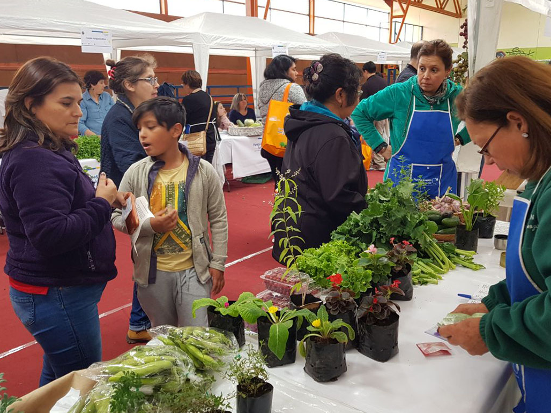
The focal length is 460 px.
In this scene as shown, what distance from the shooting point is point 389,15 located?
853 inches

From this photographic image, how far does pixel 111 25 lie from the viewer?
6317 millimetres

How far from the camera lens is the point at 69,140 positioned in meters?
1.86

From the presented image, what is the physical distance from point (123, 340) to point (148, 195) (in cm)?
148

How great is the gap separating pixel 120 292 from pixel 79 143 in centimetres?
225

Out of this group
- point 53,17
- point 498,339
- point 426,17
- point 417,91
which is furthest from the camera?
point 426,17

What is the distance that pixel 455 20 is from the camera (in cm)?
2391

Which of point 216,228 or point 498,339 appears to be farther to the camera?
point 216,228

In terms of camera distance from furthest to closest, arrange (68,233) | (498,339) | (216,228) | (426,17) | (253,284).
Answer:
1. (426,17)
2. (253,284)
3. (216,228)
4. (68,233)
5. (498,339)

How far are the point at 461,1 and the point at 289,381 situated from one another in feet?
95.8

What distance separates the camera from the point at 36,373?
113 inches

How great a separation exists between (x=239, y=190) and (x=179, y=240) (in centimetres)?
541

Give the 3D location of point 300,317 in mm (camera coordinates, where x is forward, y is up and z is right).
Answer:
(1394, -337, 76)

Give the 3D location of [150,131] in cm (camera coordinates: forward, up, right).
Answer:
(220, 35, -58)

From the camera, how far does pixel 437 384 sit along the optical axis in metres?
1.29

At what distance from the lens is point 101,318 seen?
3.56 meters

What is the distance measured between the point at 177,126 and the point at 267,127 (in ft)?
7.83

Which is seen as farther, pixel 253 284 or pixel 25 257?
pixel 253 284

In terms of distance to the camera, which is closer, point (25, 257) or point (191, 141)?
point (25, 257)

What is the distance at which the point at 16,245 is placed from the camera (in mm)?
1763

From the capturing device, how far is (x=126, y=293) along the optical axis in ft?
13.2

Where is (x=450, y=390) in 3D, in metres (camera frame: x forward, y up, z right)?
(1.27, -0.52, 0.49)

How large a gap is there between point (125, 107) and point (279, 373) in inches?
79.2
